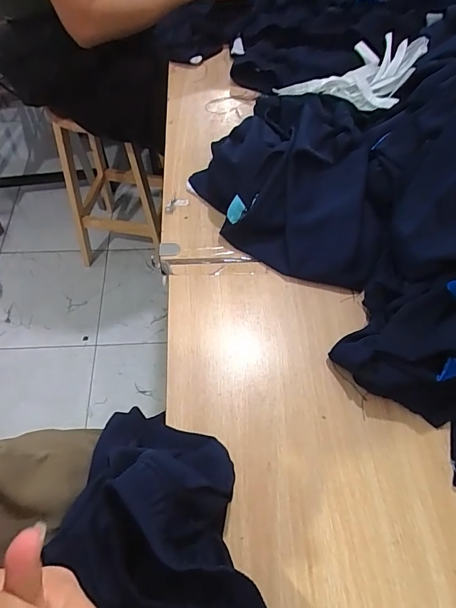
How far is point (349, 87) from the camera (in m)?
0.648
